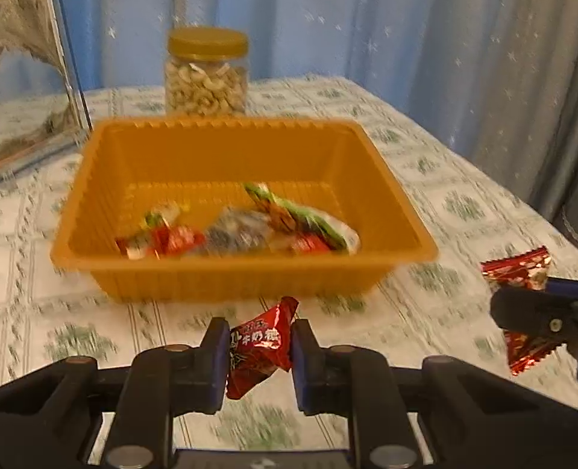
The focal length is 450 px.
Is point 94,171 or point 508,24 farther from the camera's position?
point 508,24

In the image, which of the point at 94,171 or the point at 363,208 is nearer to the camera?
the point at 94,171

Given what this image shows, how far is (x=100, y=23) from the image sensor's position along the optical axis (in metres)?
0.629

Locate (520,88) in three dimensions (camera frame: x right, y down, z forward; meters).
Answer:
(0.693, -0.426, 1.161)

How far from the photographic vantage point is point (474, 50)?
890 mm

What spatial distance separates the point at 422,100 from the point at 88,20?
0.762 m

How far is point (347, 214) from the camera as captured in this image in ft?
1.456

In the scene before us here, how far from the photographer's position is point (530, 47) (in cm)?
108.3

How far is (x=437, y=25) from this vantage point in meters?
0.909

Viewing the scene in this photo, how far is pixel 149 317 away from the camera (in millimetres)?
319

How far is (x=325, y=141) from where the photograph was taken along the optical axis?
463 millimetres

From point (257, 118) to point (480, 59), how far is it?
2.733 ft

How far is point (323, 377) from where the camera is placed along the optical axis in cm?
9.8

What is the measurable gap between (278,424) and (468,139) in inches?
46.54

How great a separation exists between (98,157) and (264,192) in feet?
0.505

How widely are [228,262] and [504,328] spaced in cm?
17.3

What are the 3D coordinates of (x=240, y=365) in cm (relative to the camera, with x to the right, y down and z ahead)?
(-1.6, 4.3, 14.4)

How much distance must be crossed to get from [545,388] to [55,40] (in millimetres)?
603

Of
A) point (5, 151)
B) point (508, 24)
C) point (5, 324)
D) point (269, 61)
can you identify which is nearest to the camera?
point (5, 324)

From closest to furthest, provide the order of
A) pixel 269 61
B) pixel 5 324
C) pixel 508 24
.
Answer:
1. pixel 5 324
2. pixel 269 61
3. pixel 508 24

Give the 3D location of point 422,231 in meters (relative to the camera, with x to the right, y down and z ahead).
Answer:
(0.103, -0.002, 0.338)

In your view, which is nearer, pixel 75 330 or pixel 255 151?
pixel 75 330

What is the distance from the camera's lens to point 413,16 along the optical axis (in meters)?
0.902
